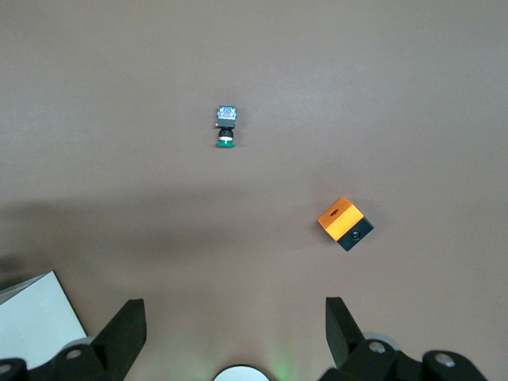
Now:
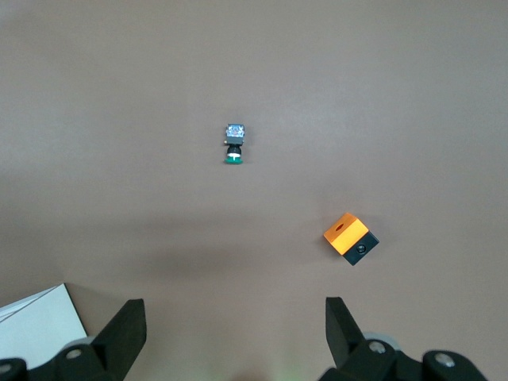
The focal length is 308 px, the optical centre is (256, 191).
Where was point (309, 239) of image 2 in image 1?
[303, 224]
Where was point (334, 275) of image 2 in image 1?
[328, 260]
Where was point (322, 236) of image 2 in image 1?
[316, 221]
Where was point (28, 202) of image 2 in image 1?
[10, 187]
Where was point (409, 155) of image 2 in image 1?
[406, 138]
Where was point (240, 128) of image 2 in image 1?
[232, 110]
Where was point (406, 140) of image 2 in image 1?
[404, 123]
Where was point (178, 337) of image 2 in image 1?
[172, 322]
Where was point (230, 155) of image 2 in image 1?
[222, 139]
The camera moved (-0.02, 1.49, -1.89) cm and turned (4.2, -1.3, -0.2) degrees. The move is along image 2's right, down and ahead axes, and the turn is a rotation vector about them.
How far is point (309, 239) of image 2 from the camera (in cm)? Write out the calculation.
Match in image 1: (303, 224)
Lens distortion: small
Corrected for the turn = (303, 224) rotated by (-4.2, 1.3, 0.2) degrees = (311, 247)
Shift in y = 247 - 239 = 8 px, too small to triangulate
Depth by eye: about 67.1 cm
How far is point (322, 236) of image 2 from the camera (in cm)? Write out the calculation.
Match in image 1: (316, 221)
Lens distortion: small
Corrected for the turn = (316, 221) rotated by (-4.2, 1.3, 0.2) degrees = (324, 244)
Shift in y = 244 - 236 = 8 px, too small to triangulate
Depth by eye: about 67.0 cm
